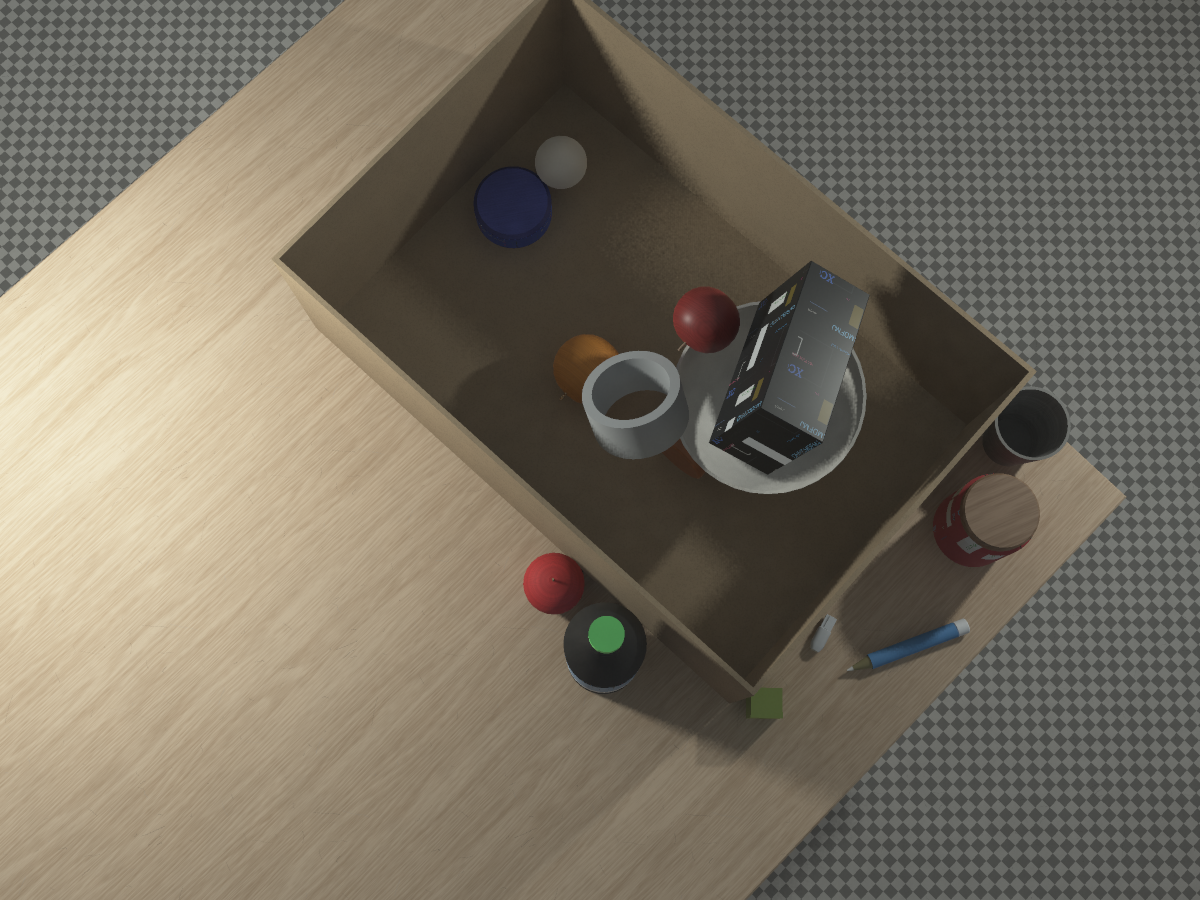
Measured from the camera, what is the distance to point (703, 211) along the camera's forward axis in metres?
1.548

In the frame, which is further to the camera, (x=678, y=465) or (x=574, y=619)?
(x=678, y=465)

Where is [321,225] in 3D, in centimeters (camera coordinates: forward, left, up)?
(132.8, 26.6, 21.4)

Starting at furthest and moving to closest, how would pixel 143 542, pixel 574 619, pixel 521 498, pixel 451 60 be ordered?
pixel 451 60 > pixel 143 542 > pixel 521 498 > pixel 574 619

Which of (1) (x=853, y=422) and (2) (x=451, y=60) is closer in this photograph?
(1) (x=853, y=422)

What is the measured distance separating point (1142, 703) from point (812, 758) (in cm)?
90.5

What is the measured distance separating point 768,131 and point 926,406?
92.5cm

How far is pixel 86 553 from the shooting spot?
4.810 ft

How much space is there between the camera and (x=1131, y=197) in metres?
2.271

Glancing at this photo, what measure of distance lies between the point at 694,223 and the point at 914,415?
32.1 centimetres

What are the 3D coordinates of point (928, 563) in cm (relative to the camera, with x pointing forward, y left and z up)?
(147.0, -34.7, -12.0)

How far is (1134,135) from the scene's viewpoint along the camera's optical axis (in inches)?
90.32

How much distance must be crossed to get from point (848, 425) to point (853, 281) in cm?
15.8

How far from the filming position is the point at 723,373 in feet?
4.651

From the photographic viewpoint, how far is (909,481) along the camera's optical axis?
1.485 m

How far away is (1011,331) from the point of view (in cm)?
222.2

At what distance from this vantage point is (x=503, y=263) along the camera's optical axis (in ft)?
5.032
